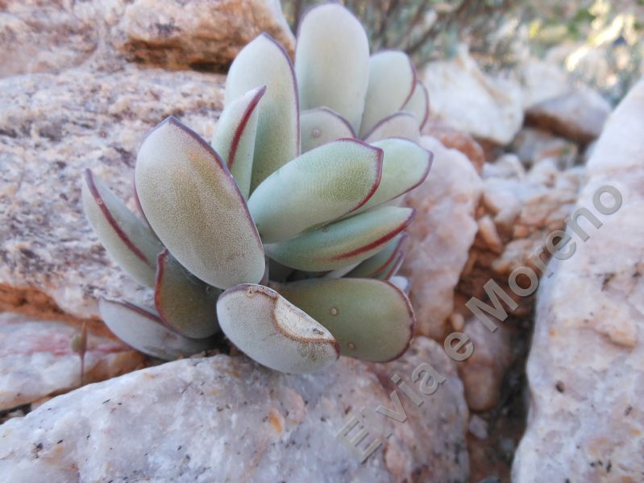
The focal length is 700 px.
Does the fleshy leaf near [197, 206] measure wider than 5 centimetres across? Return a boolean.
false
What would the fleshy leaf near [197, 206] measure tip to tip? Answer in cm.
5.7 centimetres
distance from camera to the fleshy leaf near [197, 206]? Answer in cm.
22.7 centimetres
